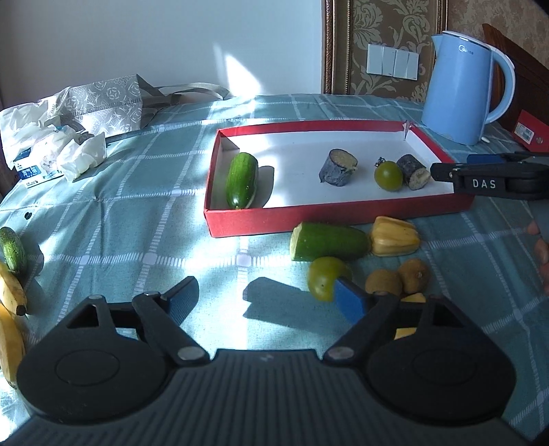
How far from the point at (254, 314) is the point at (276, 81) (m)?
Roughly 0.701 m in a straight line.
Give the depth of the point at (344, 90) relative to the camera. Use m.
Looks like 0.629 m.
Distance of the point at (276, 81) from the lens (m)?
0.691 m.
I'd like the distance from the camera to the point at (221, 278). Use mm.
210 mm.
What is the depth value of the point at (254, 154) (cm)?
Estimated at 35.4 cm.
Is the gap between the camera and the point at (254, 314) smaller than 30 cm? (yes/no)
yes
